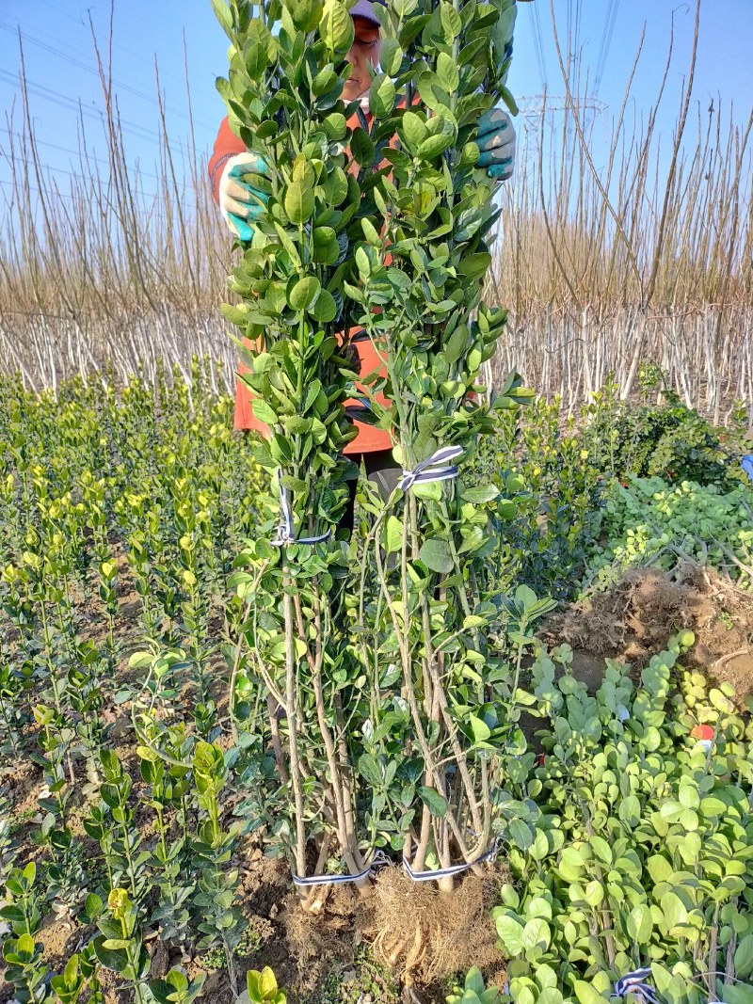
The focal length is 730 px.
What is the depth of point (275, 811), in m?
1.37
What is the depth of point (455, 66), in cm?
105.1
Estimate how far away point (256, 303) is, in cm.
113.9
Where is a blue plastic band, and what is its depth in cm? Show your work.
Pixel: (451, 868)
Endpoints: (408, 878), (496, 854)
Size in the image = √((496 - 408)² + (878 - 854)²) = 91 px
True size ≈ 15.9 cm
Depth = focal length · true size / size in the image = 730 · 15.9 / 91 = 127.5 cm
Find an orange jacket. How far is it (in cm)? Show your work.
Pixel: (362, 343)
Endpoints: (224, 120), (347, 454)
Size in the image = √((347 - 224)² + (454 - 120)²) = 356 px
True size ≈ 79.7 cm
Depth = focal length · true size / size in the image = 730 · 79.7 / 356 = 163.4 cm
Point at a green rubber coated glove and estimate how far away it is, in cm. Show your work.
Pixel: (242, 194)
Endpoints: (240, 239), (244, 153)
Size in the image = √((244 - 240)² + (239 - 153)²) = 86 px
True size ≈ 14.3 cm
Depth = focal length · true size / size in the image = 730 · 14.3 / 86 = 121.4 cm
